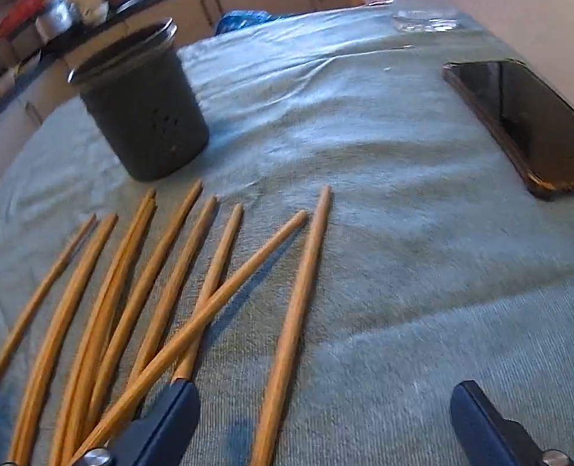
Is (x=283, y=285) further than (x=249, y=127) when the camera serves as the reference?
No

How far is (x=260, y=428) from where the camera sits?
0.120 m

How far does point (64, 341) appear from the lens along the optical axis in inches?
7.19

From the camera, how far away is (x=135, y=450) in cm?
6.8

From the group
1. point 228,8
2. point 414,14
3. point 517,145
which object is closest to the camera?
point 517,145

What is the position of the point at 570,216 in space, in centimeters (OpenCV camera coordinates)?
(14.8, -1.5, 14.8)

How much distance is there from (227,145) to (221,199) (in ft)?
0.199

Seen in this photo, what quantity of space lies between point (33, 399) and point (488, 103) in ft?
1.143

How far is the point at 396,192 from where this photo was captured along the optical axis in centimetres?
18.7

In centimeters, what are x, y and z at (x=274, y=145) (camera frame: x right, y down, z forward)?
(-0.9, -6.1, 24.4)

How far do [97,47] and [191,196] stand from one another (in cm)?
151.1

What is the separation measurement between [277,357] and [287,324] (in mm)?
15

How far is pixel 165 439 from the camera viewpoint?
0.078m

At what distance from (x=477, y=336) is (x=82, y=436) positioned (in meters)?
0.188

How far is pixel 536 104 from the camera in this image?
7.95 inches

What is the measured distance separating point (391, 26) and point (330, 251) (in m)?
0.341

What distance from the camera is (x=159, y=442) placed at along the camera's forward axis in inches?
2.95

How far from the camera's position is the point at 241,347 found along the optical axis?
151 millimetres

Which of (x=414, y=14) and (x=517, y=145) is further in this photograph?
(x=414, y=14)

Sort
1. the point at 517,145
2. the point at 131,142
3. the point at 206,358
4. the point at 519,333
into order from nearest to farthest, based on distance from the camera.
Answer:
1. the point at 519,333
2. the point at 206,358
3. the point at 517,145
4. the point at 131,142

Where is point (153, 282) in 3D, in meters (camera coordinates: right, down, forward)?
(-0.075, 0.025, 0.191)

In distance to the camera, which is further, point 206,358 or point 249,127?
point 249,127

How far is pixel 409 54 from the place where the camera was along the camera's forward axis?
11.85 inches
